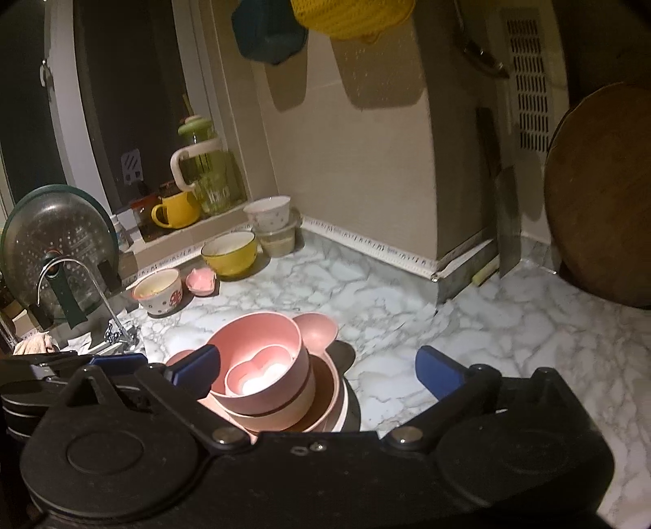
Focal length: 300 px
Of the point at x=391, y=282 and the point at x=299, y=156, which one is farther from the camera?
The point at x=299, y=156.

Which has the larger depth value, the point at x=445, y=174 or the point at x=557, y=254?
The point at x=557, y=254.

What distance separates the point at x=452, y=206 from the camera?
42.4 centimeters.

Range to the point at x=466, y=210?
45.2 centimeters.

Estimate the camera's range to the point at x=305, y=35.
42.1 centimeters.

dist the point at x=305, y=35 to the point at x=445, y=174?
35.7 centimeters.

Please compute the straight-line distance between the point at x=299, y=156 and the point at x=557, y=254.
57.8 centimeters.

